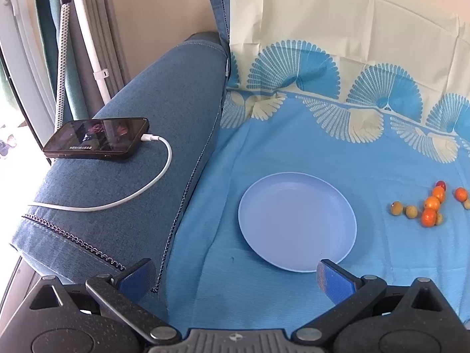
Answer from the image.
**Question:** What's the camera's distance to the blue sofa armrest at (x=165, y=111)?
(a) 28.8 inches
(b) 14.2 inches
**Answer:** b

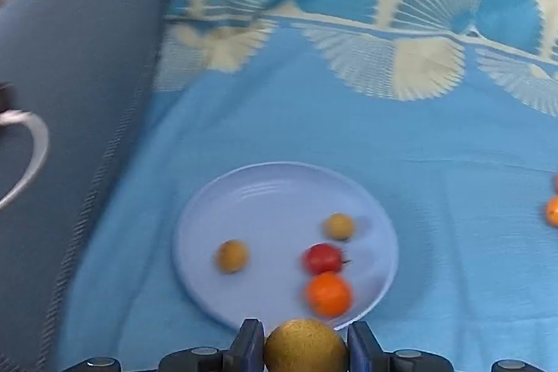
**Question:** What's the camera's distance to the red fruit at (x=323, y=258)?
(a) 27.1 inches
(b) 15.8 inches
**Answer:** b

